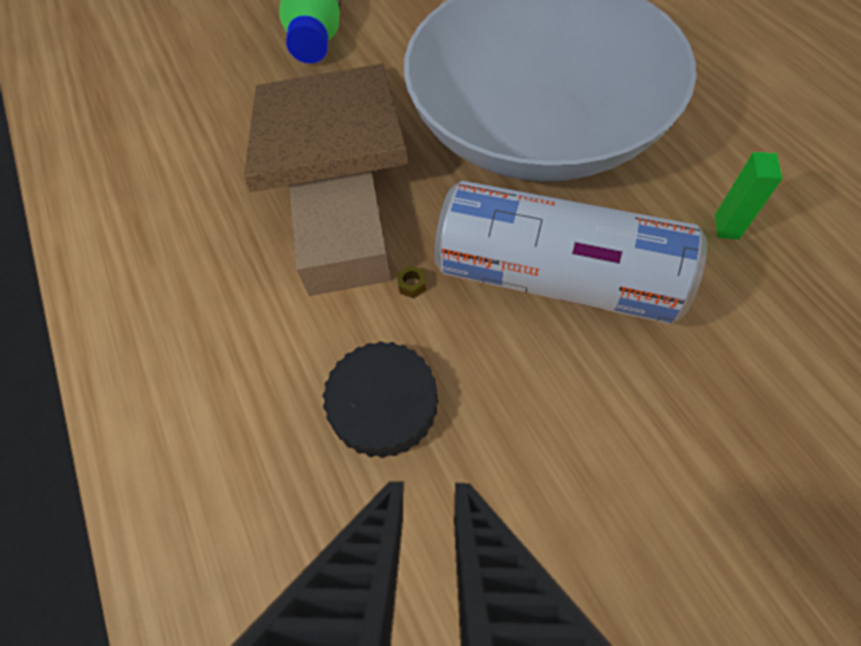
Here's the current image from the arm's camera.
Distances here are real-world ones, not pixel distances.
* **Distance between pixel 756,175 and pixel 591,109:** 134 millimeters
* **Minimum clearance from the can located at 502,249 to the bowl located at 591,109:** 13 millimeters
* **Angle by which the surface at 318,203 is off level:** 0 deg
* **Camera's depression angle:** 61 deg
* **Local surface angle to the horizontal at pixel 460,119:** 31 deg
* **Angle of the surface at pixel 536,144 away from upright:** 90 deg
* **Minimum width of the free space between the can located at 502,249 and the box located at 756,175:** 35 millimeters
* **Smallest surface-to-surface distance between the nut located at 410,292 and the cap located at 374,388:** 37 millimeters
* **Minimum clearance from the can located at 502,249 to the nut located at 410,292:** 9 millimeters
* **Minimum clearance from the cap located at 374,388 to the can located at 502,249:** 48 millimeters
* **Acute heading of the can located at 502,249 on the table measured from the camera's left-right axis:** 17 deg
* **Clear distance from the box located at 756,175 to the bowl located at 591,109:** 44 millimeters
